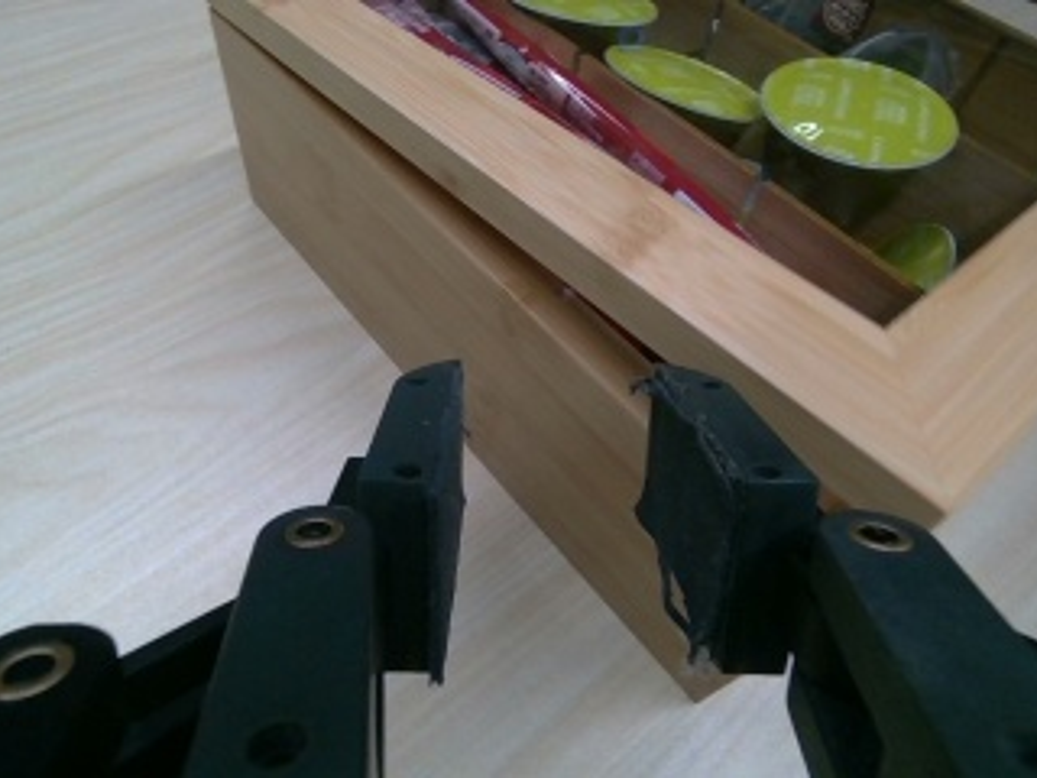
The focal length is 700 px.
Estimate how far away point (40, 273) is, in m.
0.240
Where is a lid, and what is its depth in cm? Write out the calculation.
Location: (860, 111)
Endpoints: (766, 113), (951, 113)
Size in the image = 951 − 766 = 185 px
Actual size ≈ 5.2 cm
Distance from the camera = focal length × actual size / size in the image = 700 × 5.2 / 185 = 19.7 cm
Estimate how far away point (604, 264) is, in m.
0.117
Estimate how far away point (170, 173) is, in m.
0.274
